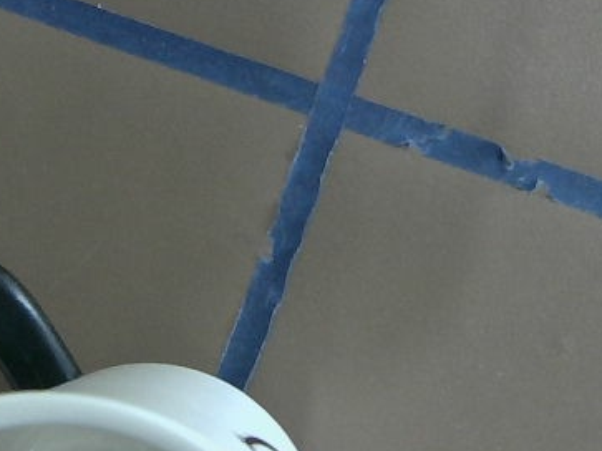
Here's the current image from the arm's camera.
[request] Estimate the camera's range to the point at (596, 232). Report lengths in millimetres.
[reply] 212
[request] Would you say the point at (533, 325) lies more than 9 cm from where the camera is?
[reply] yes
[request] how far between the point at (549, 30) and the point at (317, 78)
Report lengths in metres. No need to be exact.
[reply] 0.07
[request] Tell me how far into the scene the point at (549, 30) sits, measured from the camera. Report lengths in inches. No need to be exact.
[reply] 8
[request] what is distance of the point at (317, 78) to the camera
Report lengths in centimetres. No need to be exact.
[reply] 21
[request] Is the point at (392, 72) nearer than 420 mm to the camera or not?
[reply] yes
